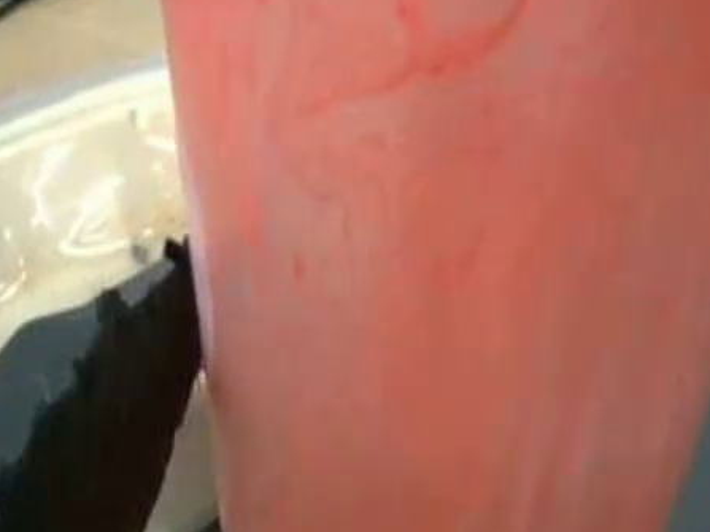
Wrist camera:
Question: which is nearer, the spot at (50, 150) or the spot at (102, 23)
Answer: spot at (50, 150)

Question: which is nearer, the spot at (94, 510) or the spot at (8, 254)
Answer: spot at (94, 510)

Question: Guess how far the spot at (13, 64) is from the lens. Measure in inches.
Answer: 20.0

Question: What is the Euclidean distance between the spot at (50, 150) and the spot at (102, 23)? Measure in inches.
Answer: 10.9

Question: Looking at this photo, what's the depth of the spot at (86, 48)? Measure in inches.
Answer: 20.3

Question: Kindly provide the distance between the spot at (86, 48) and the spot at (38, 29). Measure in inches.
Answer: 1.8

